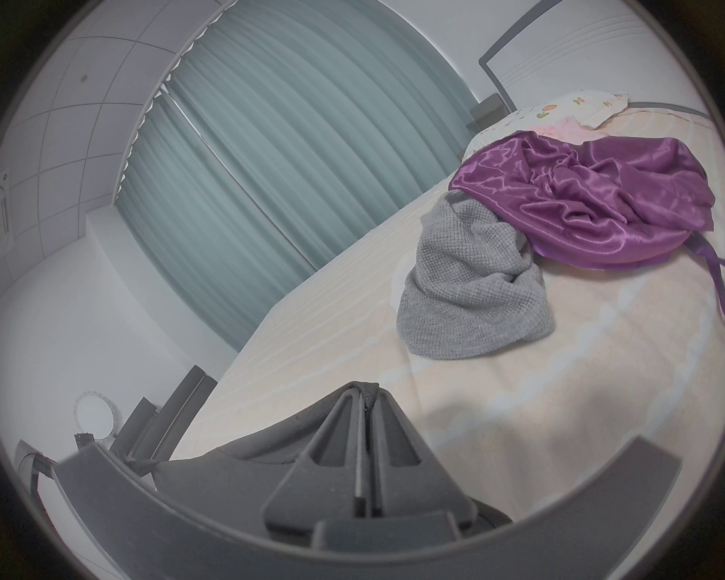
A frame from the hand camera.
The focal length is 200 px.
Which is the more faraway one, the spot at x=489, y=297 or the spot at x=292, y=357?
The spot at x=292, y=357.
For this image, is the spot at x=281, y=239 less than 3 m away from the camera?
Yep.
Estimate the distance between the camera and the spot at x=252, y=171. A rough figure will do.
1.2 m.
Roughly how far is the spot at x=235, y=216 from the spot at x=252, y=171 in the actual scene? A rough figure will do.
0.4 m.
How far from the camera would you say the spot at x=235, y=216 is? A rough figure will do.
1.4 m.
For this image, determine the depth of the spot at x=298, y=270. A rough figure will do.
1.6 m.
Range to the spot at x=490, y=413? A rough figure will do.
0.1 m.
